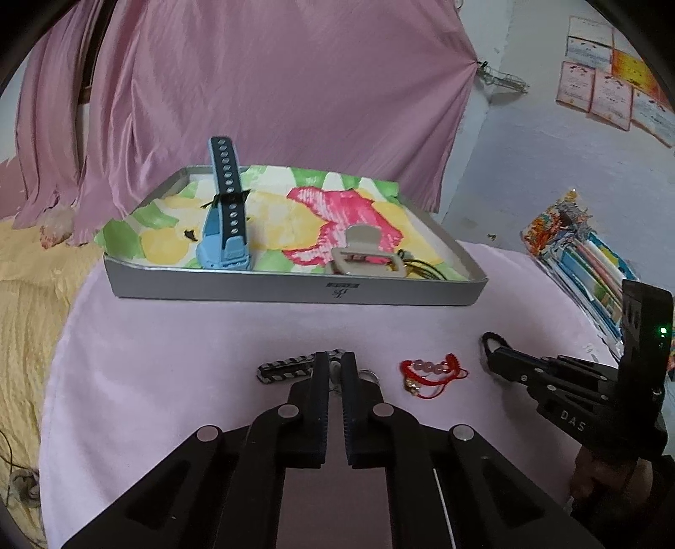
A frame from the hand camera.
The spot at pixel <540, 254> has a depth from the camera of 829 mm.
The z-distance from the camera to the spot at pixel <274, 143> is 794 mm.
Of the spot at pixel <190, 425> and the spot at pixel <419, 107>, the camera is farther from the spot at pixel <419, 107>.
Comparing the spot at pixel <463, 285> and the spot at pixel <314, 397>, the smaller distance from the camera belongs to the spot at pixel <314, 397>.
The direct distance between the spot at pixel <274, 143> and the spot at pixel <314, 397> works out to 932 mm.
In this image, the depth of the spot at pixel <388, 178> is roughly 1001 mm.
